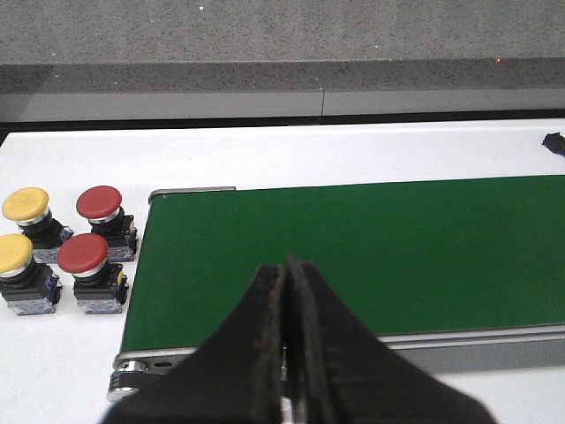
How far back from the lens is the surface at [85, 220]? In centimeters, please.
It's about 46.1 centimeters away.

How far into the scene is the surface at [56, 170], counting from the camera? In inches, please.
20.3 inches or so.

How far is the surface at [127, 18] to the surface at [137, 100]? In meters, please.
0.124 meters

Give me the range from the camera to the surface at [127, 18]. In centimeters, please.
I'd say 58.5 centimeters.

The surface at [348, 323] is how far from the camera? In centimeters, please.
Its depth is about 8.0 centimeters.

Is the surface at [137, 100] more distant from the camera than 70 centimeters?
no

